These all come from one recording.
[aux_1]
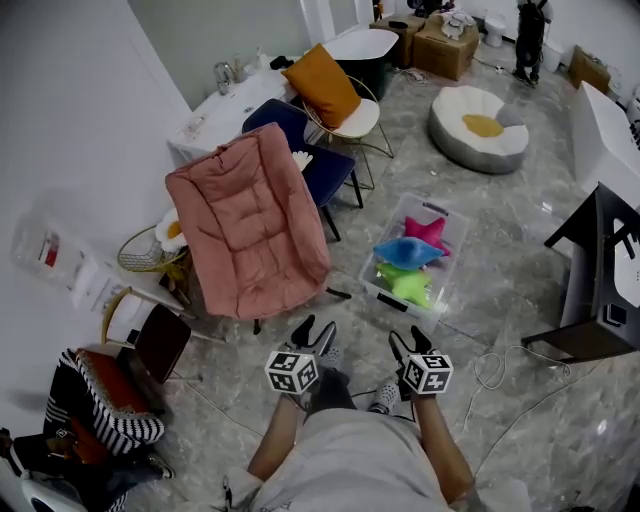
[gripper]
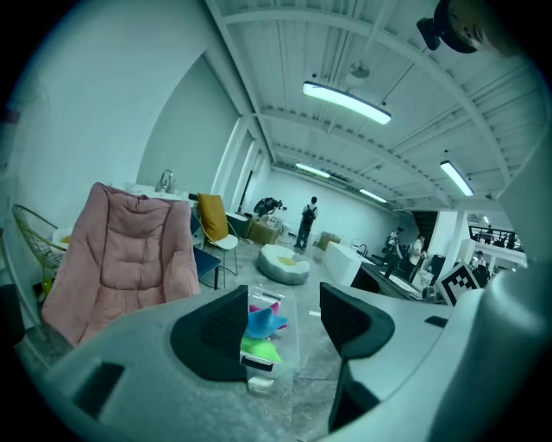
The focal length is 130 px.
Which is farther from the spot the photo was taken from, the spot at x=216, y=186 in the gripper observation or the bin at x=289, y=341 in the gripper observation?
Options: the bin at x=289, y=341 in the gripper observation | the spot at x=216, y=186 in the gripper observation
the spot at x=216, y=186 in the gripper observation
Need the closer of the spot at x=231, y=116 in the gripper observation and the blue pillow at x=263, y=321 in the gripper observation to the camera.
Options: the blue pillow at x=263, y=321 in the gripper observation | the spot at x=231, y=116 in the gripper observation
the blue pillow at x=263, y=321 in the gripper observation
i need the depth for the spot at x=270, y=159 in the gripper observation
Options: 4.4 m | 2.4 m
4.4 m
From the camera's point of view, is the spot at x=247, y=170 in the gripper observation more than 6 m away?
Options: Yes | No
No
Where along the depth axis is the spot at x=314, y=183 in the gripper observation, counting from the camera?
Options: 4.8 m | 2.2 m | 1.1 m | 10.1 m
4.8 m
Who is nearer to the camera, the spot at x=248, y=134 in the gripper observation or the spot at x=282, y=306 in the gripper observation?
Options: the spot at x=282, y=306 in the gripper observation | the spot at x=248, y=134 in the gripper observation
the spot at x=282, y=306 in the gripper observation
